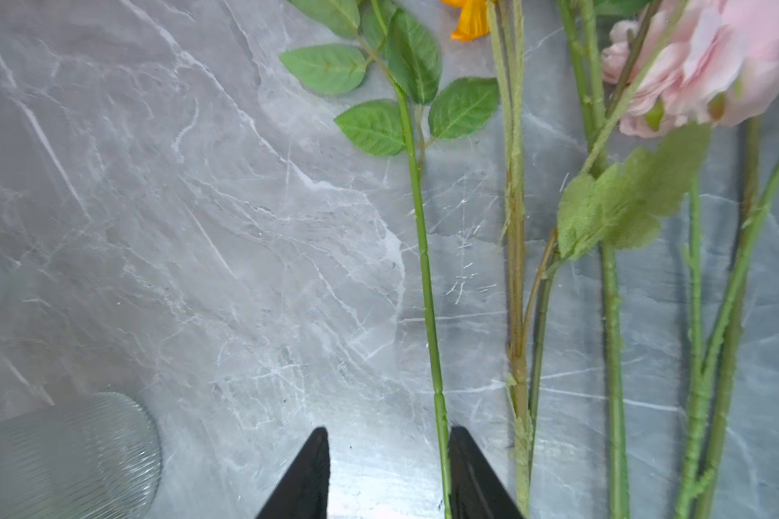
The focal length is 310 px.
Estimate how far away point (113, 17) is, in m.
0.26
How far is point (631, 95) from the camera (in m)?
0.15
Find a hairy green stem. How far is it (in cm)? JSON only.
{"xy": [752, 128], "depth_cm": 16.4}
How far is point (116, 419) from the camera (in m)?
0.20
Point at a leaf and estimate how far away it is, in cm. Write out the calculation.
Position in the image: (466, 103)
Edges: (430, 108), (496, 108)
Size in the image = 496 - 430 = 66 px
Physical size: about 3.9 cm
Depth = focal length * physical size / size in the image = 310 * 3.9 / 66 = 18.3 cm
